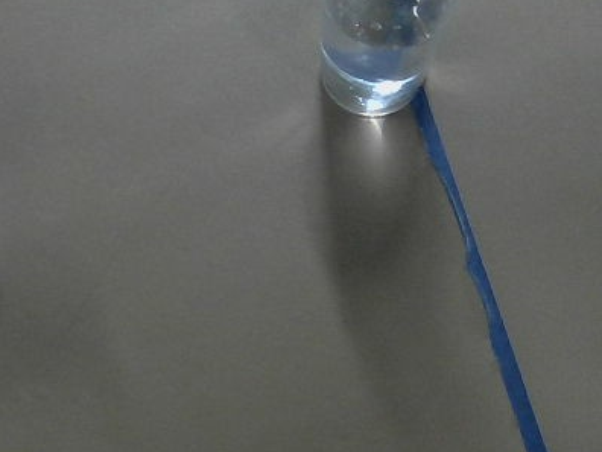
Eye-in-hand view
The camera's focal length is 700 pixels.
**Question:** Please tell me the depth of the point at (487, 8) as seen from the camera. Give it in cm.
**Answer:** Estimated at 42cm.

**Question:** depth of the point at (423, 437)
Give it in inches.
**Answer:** It's roughly 15in from the lens.

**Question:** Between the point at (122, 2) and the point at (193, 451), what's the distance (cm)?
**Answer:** 27cm or so.

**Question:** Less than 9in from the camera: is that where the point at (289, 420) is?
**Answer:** no

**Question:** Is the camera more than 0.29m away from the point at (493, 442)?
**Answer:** yes

